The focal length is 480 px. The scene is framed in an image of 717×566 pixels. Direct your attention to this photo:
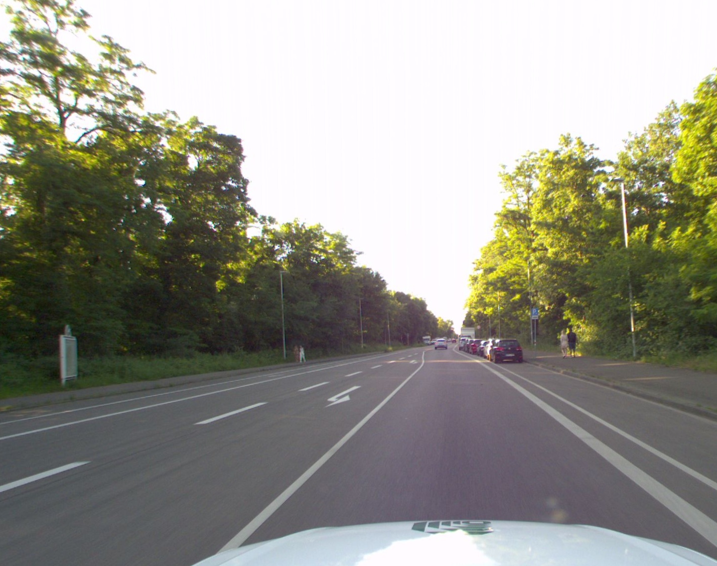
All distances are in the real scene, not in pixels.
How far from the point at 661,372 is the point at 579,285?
63.2 ft

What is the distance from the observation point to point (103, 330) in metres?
30.5

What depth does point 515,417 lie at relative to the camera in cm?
862

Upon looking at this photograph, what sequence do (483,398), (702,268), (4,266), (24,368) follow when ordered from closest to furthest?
1. (483,398)
2. (702,268)
3. (24,368)
4. (4,266)

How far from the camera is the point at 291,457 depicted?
6505mm

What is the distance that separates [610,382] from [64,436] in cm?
1340

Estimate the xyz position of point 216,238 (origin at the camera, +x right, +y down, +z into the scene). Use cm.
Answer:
(-1072, -327, 4182)

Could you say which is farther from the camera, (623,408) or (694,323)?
(694,323)

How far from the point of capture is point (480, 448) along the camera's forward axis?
6.25 metres

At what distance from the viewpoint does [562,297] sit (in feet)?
118

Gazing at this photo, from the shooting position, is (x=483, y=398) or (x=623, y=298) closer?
(x=483, y=398)

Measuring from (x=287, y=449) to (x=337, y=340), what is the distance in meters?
60.3

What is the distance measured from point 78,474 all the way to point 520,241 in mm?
45217

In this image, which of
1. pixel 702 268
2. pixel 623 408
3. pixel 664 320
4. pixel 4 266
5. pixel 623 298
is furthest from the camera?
pixel 4 266

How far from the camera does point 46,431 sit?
36.4 feet

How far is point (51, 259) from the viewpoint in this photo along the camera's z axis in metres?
30.7

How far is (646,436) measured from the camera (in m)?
6.40

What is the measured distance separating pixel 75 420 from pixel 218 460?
7.58 meters

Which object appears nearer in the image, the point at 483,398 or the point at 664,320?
the point at 483,398

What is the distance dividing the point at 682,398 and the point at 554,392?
350 centimetres

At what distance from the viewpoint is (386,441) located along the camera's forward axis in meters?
7.07

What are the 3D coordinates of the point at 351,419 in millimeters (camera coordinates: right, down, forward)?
(-83, 2646, 9381)

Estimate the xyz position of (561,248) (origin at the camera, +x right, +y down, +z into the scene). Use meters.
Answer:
(15.17, -2.57, 34.28)
